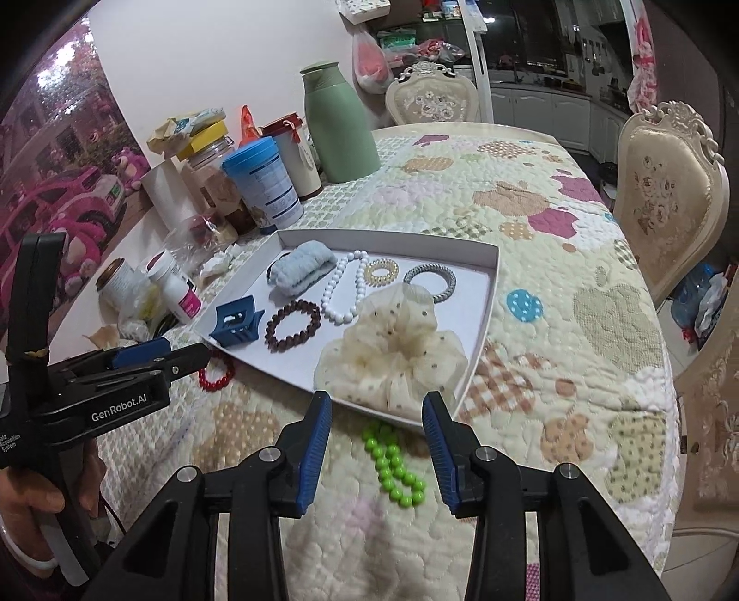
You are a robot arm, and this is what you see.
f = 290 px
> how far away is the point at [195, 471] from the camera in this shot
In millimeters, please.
That's 65 mm.
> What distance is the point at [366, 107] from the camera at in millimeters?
Somewhere near 1264 mm.
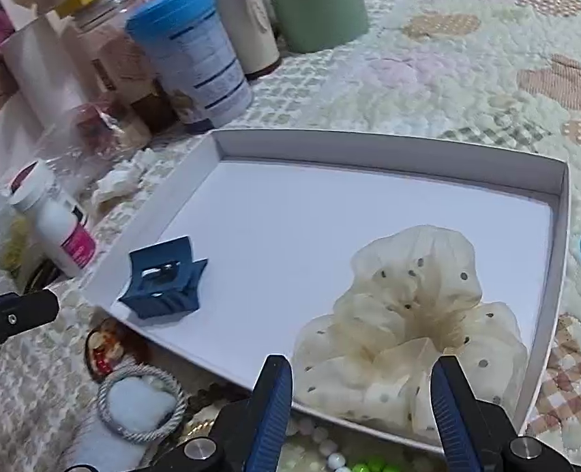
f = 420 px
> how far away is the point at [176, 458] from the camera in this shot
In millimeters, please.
That's 75 mm.
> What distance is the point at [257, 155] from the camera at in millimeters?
Somewhere near 422 mm.
